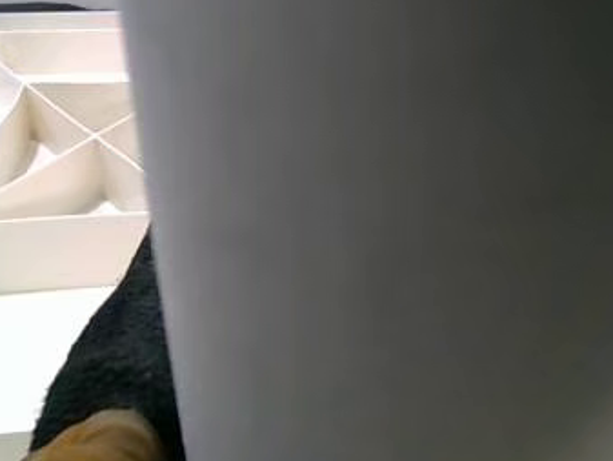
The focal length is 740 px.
### What's the camera's distance to the point at (24, 345)? I need it in metres. A rough figure will do. Return JSON.
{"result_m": 0.29}

### Order the point at (393, 117) and the point at (130, 358) by distance to the camera: which is closest? Return JSON.
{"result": "point at (393, 117)"}

### How far off is the point at (8, 150) from whoever took this picture? I need it in metres. A rough figure will do. Return JSON.
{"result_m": 0.40}

### does the point at (106, 186) exceed 0.3 m in distance from the camera
Return JSON.
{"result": true}

### Which sits in front relative to the camera, the point at (15, 175) or the point at (450, 59)? Return JSON.
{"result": "point at (450, 59)"}

